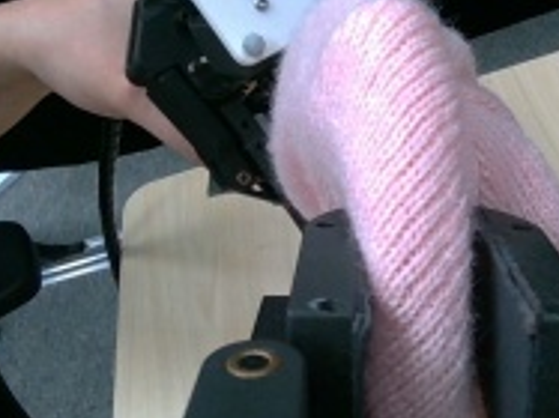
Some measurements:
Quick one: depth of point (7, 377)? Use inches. 52.7in
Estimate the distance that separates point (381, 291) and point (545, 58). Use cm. 46.7cm
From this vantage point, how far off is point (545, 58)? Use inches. 19.2in
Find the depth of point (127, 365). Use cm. 43.5cm
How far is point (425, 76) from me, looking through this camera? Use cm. 8.6cm
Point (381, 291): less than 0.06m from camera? no
